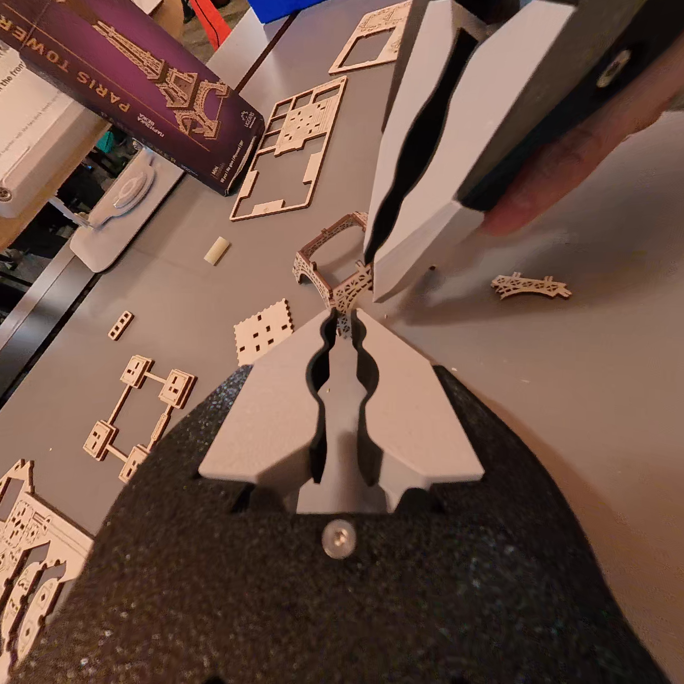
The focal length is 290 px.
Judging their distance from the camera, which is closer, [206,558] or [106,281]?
[206,558]

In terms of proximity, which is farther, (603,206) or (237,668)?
(603,206)

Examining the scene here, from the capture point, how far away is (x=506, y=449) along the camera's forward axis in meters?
0.070

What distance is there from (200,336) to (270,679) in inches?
8.97

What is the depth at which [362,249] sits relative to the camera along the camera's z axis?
0.198 meters

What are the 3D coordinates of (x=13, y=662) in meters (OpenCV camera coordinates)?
(-0.209, 0.204, 0.183)

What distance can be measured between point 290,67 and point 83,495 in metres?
0.488

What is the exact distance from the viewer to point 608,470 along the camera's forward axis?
0.108 metres

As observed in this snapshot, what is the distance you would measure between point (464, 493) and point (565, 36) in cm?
9.9

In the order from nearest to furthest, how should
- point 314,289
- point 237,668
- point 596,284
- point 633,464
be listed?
point 237,668
point 633,464
point 596,284
point 314,289

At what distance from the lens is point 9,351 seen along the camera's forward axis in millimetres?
370

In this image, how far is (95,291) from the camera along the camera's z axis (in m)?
0.338

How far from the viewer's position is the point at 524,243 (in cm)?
15.4

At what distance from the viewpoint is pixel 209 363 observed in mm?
217

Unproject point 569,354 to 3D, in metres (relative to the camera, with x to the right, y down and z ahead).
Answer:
(0.101, 0.006, 0.127)

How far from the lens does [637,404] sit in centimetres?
11.2

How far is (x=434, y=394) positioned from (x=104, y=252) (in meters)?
0.445
